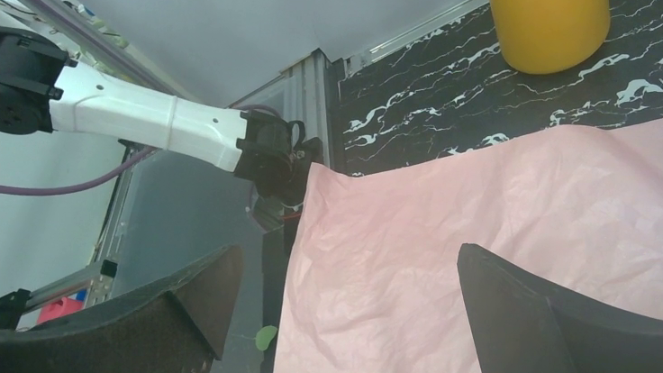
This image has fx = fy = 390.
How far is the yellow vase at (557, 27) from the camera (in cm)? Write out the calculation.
Actual span ~ 12.1 cm
Edges: (495, 27), (608, 27)
Span in pixels = 608 - 495 = 113 px
Distance = focal length * actual span / span in pixels = 390 * 12.1 / 113 = 41.8 cm
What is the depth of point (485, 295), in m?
0.119
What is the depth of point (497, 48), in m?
0.538
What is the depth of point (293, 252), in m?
0.493
